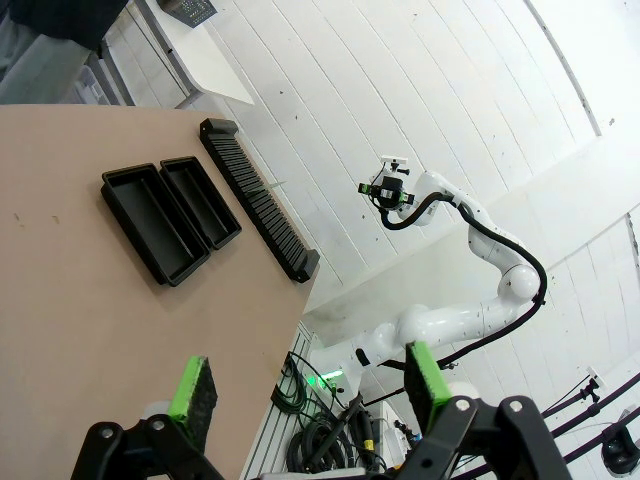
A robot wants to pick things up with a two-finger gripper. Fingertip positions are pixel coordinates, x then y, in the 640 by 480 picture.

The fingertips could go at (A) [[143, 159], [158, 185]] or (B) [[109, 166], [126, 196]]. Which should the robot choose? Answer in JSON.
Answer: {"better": "B", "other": "misses"}

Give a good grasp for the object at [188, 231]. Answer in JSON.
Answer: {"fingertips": [[117, 164], [133, 193]]}

